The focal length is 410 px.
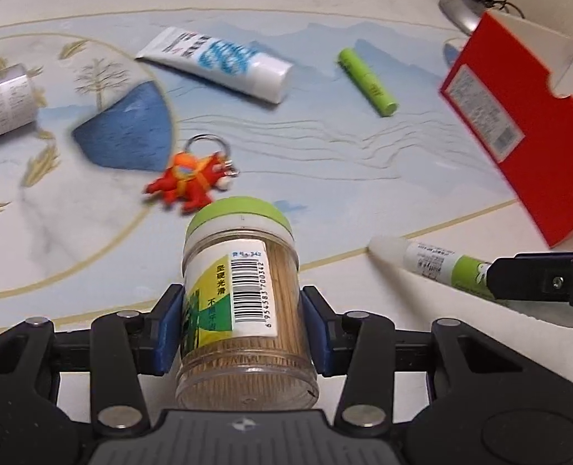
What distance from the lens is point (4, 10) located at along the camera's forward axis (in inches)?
11.89

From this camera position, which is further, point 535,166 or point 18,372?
point 535,166

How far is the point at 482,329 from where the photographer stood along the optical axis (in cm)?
26.3

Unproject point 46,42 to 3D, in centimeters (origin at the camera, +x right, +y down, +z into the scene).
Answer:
(-20.7, -16.4, 29.2)

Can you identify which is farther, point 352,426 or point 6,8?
point 6,8

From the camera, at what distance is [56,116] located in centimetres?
25.3

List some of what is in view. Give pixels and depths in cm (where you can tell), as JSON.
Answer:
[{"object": "white tube", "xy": [219, 69], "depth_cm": 29.9}, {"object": "red keyring", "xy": [190, 183]}, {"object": "green stick", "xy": [367, 89], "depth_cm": 36.2}, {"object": "toothpick jar", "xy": [243, 308], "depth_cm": 12.0}]

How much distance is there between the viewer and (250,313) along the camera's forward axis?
0.390ft

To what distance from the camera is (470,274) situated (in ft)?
0.621

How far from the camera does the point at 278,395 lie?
4.38 inches

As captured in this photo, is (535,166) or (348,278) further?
(535,166)

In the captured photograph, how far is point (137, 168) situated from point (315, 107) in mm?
161

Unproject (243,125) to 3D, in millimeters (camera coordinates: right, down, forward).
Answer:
(-32, -79, 300)

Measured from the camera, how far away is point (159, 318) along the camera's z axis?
11.1 cm

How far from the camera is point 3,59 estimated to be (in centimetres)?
26.8

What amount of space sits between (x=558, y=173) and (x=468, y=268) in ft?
0.680

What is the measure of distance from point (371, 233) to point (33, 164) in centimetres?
22.8

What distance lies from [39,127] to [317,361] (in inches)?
9.70
